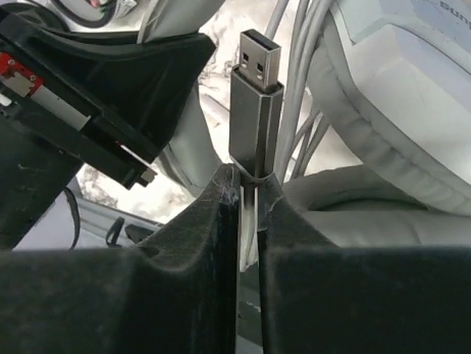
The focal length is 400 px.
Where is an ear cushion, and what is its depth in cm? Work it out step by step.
Position in the image: (374, 140)
Edges: (313, 55), (461, 214)
Size in the image = sqrt((461 - 313)^2 + (214 - 55)^2) = 217 px
True size ≈ 8.8 cm
Distance from the camera = focal length * true size / size in the image = 400 * 8.8 / 217 = 16.2 cm
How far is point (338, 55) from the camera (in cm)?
15.0
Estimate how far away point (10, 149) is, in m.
0.175
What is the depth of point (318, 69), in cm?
16.0
